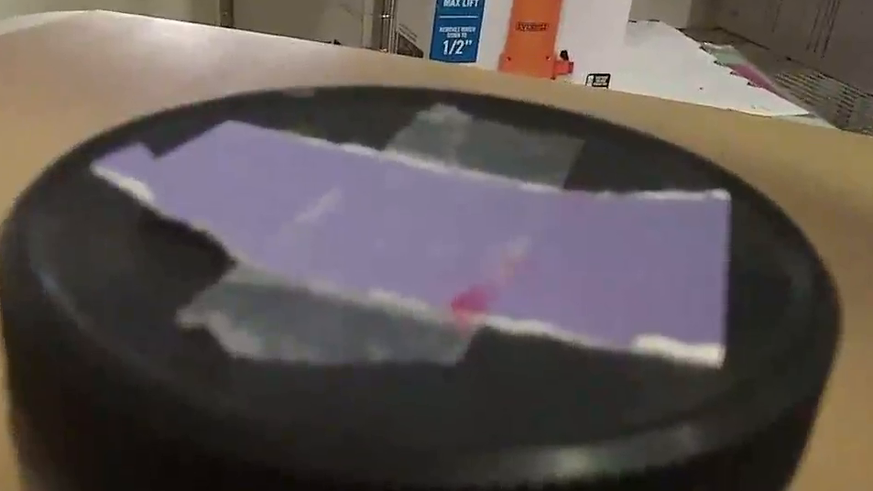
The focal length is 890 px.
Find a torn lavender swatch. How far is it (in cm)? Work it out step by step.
Pixel: (621, 272)
Endpoints: (131, 195), (727, 279)
Size in the image = √((727 − 131)² + (279 − 195)²) = 602 px
Physical size ≈ 5.0 cm
Distance = focal length × physical size / size in the image = 890 × 5.0 / 602 = 7.4 cm
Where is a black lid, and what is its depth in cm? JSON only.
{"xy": [515, 480], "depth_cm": 5.3}
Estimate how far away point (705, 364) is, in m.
0.062
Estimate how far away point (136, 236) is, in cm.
6.9
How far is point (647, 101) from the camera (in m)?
0.397
